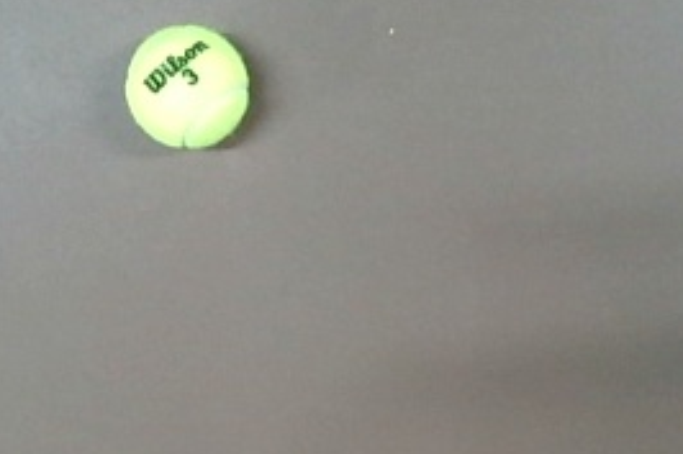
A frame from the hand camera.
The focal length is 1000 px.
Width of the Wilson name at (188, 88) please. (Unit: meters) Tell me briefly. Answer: Best guess: 0.069 metres.
